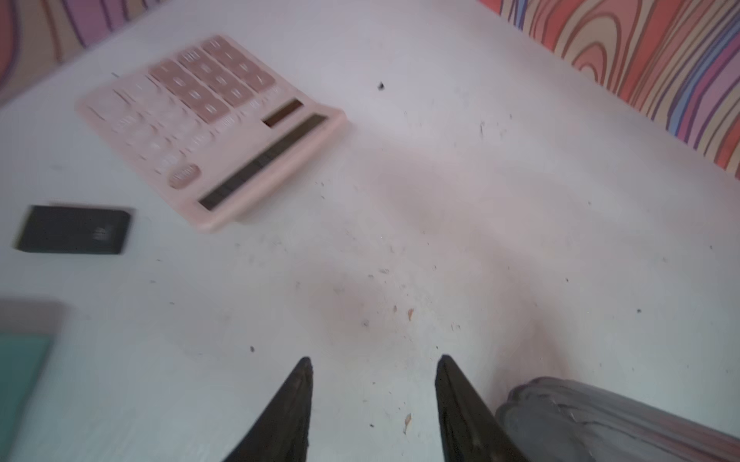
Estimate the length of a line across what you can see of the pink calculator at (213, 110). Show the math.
Actual size ~ 11.9 cm
Edge pixels: (145, 179), (261, 63)
Apparent size = sqrt((261 - 145)**2 + (179 - 63)**2) = 164 px
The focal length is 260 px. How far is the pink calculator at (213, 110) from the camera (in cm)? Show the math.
Depth = focal length * actual size / apparent size = 260 * 11.9 / 164 = 18.9 cm
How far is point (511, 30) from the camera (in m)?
0.367
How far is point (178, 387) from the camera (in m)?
0.145
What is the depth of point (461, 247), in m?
0.222
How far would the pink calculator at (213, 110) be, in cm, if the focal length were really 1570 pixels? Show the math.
Depth = focal length * actual size / apparent size = 1570 * 11.9 / 164 = 113.9 cm
